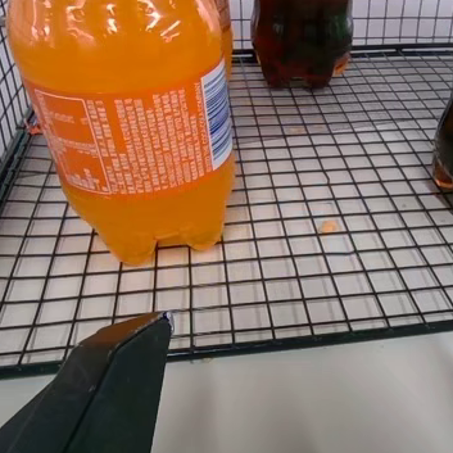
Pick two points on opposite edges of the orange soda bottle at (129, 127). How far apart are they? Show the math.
Actual span ≈ 6.1 cm
Opposite edges: (41, 131), (231, 124)
Apparent span = sqrt((231 - 41)^2 + (131 - 124)^2) = 190 px
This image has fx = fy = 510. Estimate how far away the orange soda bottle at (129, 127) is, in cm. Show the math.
Depth = focal length * actual span / apparent span = 510 * 6.1 / 190 = 16.4 cm
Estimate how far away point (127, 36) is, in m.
0.138
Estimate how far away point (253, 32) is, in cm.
29.9
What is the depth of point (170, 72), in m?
0.147
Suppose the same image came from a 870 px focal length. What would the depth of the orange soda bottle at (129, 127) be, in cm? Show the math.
Depth = focal length * actual span / apparent span = 870 * 6.1 / 190 = 27.9 cm
